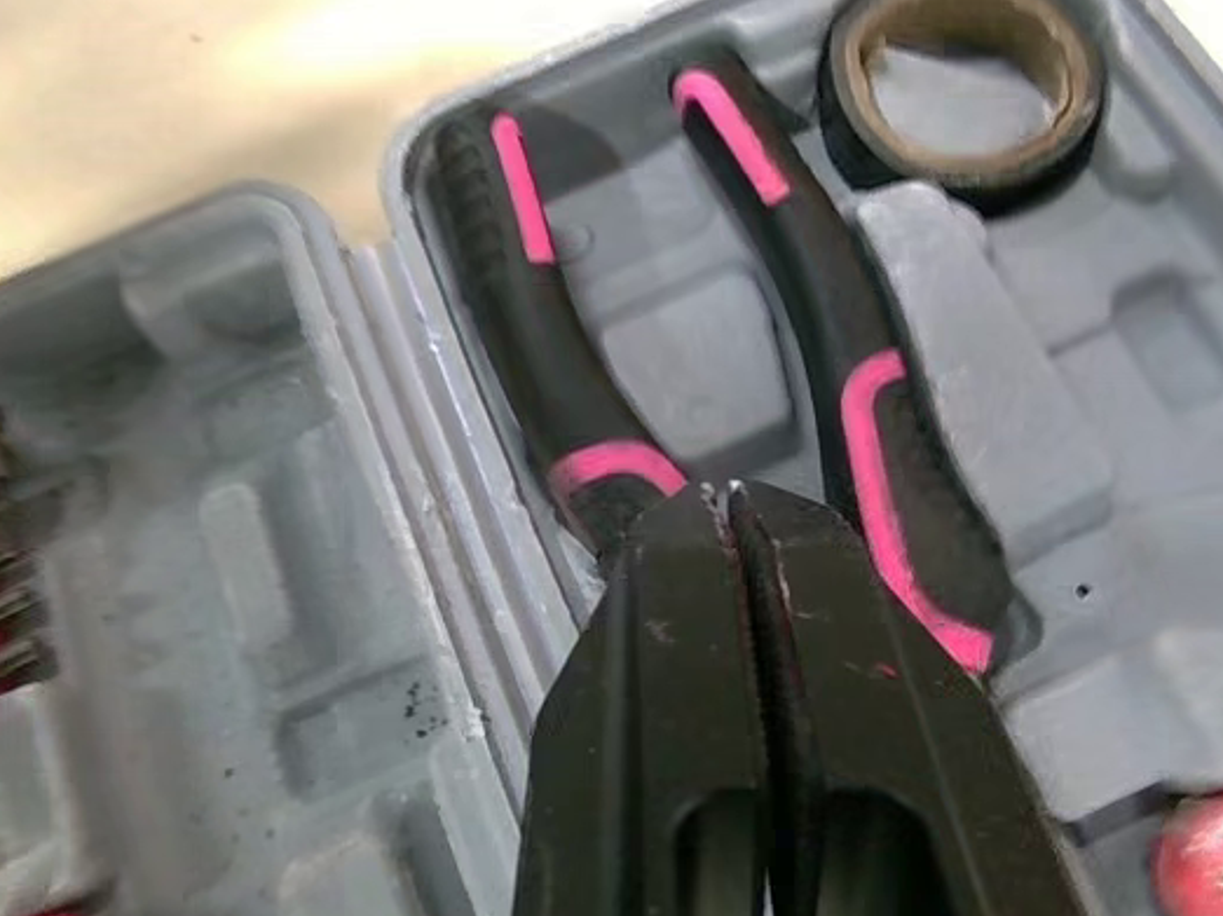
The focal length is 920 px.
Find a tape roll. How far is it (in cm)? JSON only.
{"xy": [966, 71], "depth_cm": 14.4}
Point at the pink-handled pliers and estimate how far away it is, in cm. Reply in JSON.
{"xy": [832, 376], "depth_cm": 12.4}
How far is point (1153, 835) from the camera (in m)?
0.109
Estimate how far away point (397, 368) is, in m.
0.131
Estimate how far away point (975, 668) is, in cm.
11.2
